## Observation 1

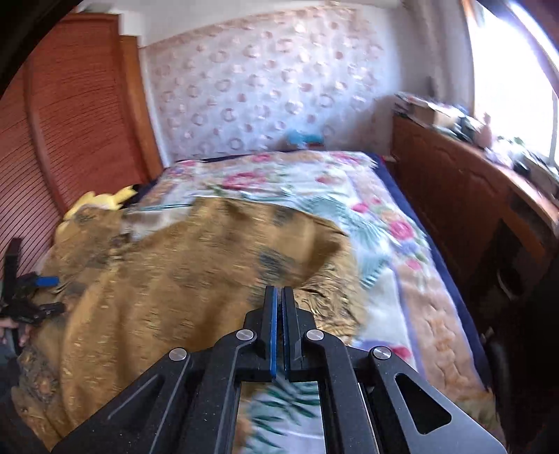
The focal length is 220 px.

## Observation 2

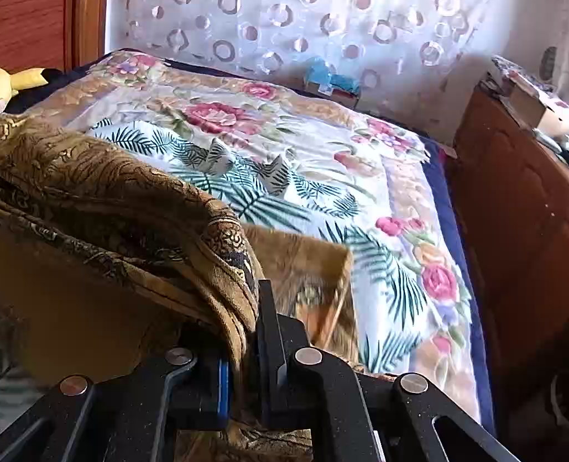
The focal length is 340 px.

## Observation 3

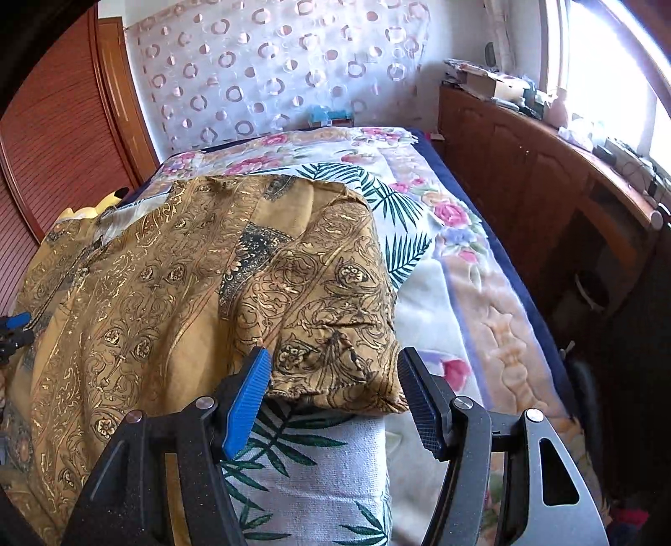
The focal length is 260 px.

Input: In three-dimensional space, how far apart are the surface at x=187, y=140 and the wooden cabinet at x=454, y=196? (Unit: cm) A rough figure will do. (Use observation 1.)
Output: 230 centimeters
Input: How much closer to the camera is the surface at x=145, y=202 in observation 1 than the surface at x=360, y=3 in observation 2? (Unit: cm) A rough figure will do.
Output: 52 centimeters
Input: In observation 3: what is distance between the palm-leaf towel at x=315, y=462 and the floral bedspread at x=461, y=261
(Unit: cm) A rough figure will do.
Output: 51 centimeters
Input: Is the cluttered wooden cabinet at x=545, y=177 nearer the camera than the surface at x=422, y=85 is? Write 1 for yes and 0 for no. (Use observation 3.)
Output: 1
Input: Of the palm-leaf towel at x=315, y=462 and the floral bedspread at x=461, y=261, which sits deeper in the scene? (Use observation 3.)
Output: The floral bedspread
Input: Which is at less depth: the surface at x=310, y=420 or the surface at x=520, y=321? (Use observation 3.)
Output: The surface at x=310, y=420
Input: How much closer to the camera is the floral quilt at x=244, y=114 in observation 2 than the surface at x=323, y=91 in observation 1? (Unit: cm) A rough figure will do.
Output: 38 centimeters
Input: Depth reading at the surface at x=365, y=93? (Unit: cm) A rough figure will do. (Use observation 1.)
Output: 148 centimeters
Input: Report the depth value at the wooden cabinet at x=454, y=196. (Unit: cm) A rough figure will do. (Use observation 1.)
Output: 93 centimeters
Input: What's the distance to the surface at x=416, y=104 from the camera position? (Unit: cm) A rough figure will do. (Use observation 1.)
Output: 114 centimeters
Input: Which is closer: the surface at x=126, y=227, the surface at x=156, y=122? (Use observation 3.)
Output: The surface at x=126, y=227
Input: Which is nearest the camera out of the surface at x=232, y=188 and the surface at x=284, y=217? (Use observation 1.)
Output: The surface at x=284, y=217
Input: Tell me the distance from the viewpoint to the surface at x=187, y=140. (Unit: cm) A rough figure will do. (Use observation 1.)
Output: 191 centimeters
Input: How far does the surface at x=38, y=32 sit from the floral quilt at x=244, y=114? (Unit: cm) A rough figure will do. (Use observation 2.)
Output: 85 centimeters
